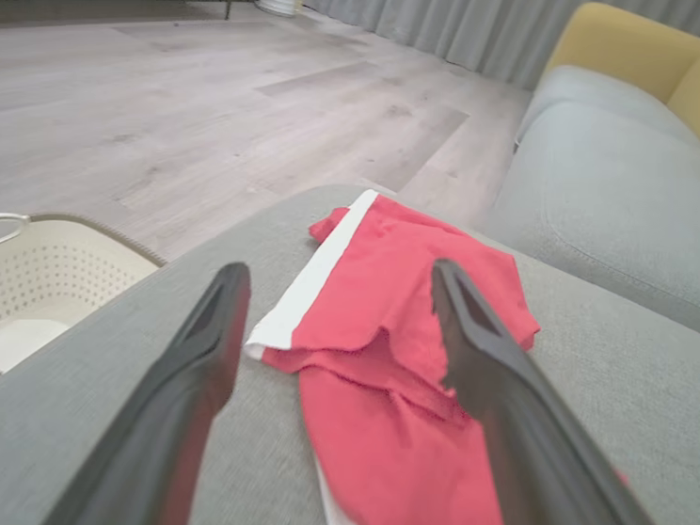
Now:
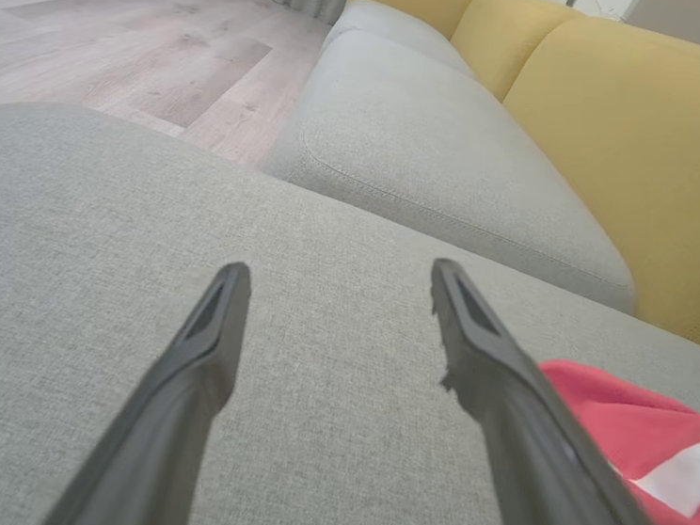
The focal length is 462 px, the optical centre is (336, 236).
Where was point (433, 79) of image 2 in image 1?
[664, 155]
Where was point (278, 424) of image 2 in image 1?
hidden
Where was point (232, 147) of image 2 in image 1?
[439, 212]
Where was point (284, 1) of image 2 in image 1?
[478, 69]
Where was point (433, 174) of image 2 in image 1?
[689, 264]
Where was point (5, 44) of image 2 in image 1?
[258, 118]
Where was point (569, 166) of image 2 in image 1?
out of view
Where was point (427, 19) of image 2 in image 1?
[638, 83]
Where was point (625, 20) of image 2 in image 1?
out of view
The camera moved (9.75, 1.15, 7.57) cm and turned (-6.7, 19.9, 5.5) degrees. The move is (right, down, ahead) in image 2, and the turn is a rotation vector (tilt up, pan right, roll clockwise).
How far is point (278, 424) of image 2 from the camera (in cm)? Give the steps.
In image 1: hidden, so can't triangulate
Estimated depth ≈ 20.5 cm
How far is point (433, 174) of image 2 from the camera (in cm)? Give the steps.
In image 1: (689, 264)
Lens distortion: too large to triangulate
Estimated depth ≈ 62.3 cm
